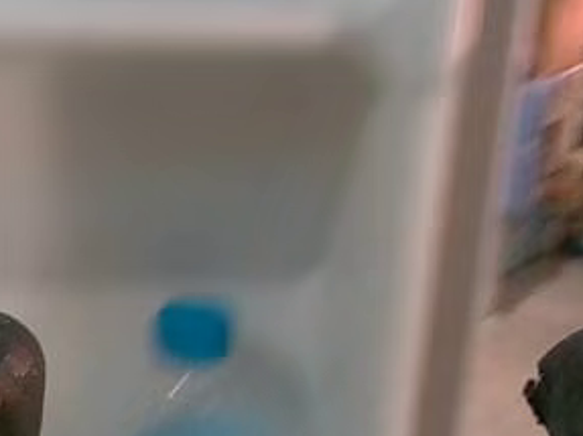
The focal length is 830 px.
**Question:** Can you tell how far pixel (102, 112) is from the camera?
**Answer:** 30.5 cm

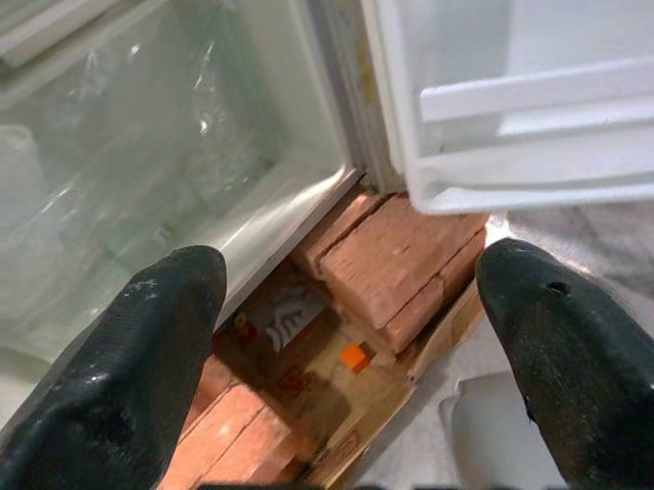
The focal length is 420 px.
**Question:** Can you tell how far pixel (209, 470) is from the camera?
**Answer:** 44.6 cm

